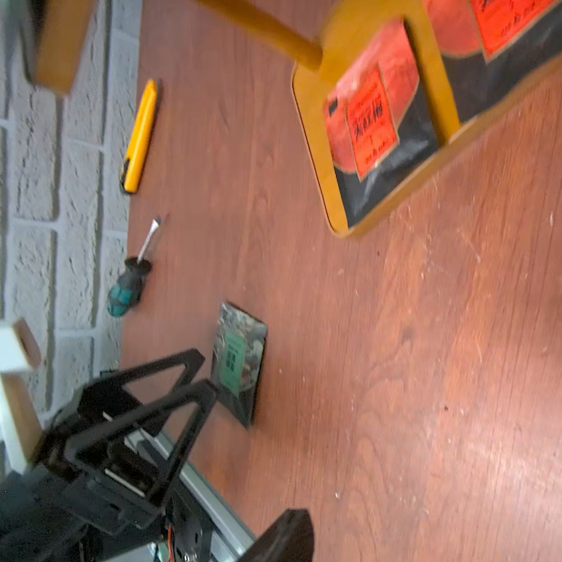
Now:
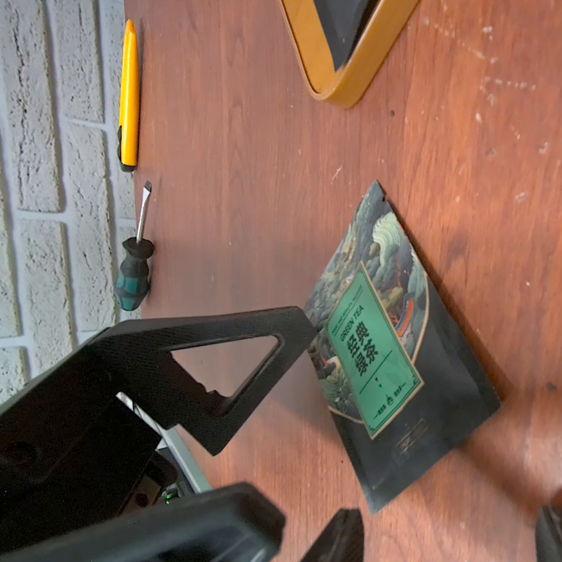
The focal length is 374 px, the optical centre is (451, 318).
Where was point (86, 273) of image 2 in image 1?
[70, 277]
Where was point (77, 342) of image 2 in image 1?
[53, 342]
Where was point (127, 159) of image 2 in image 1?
[129, 186]
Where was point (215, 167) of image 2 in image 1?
[236, 230]
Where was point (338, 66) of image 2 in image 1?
[350, 225]
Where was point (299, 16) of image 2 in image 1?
[325, 181]
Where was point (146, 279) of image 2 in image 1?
[138, 292]
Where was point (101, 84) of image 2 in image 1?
[104, 111]
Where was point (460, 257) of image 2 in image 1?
[408, 339]
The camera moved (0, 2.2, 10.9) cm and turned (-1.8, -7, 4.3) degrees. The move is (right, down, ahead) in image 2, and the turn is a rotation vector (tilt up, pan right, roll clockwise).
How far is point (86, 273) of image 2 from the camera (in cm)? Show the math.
Match in image 1: (70, 277)
Lens distortion: small
Corrected for the turn = (70, 277) rotated by (1.8, 7, -4.3) degrees = (150, 294)
Parallax in x = 150 - 86 = 64 px
Pixels from centre = 150 - 451 = -301 px
Depth = (focal length * move right - pixels from centre * move ahead) / parallax = (374 * 0 - (-301) * 10.9) / 64 = (0 - (-3280.9)) / 64 = 3280.9 / 64 = 51.3 cm
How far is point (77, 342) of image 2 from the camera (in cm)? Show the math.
Match in image 1: (53, 342)
Lens distortion: small
Corrected for the turn = (53, 342) rotated by (1.8, 7, -4.3) degrees = (142, 353)
Parallax in x = 142 - 77 = 65 px
Pixels from centre = 142 - 451 = -309 px
Depth = (focal length * move right - pixels from centre * move ahead) / parallax = (374 * 0 - (-309) * 10.9) / 65 = (0 - (-3368.1)) / 65 = 3368.1 / 65 = 51.8 cm
